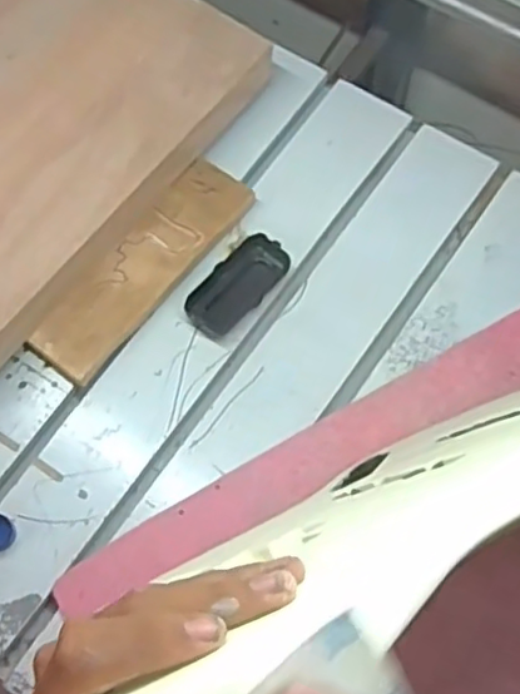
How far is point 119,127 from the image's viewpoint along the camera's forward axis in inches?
30.05

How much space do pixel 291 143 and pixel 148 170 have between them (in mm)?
175

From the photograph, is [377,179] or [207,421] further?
[377,179]

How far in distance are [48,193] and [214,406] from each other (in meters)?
0.251

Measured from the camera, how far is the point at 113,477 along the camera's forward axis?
0.691 metres

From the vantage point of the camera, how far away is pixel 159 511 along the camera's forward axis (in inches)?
26.57

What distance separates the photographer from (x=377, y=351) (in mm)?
757

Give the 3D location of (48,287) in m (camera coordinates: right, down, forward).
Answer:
(-0.193, -0.054, 0.705)

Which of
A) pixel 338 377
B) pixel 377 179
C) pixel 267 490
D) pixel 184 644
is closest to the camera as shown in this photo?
pixel 184 644

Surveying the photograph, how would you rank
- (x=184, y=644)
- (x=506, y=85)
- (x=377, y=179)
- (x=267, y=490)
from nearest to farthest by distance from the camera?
(x=184, y=644)
(x=267, y=490)
(x=377, y=179)
(x=506, y=85)

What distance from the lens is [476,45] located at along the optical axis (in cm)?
99.8

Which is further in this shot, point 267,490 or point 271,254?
point 271,254

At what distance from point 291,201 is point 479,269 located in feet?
0.648

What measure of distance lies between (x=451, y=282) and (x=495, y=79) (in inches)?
13.82

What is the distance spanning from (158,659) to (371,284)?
60.0 cm

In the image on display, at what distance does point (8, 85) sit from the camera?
0.779 m

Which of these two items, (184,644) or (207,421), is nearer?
(184,644)

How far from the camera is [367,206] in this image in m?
0.825

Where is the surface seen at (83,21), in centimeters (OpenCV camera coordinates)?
(-17.9, -32.3, 81.4)

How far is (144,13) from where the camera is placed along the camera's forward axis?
2.693 feet

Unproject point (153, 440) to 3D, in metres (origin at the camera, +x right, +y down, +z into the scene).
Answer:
(-0.099, 0.087, 0.708)

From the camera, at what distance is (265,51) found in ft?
2.667

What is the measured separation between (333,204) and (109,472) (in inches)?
13.97
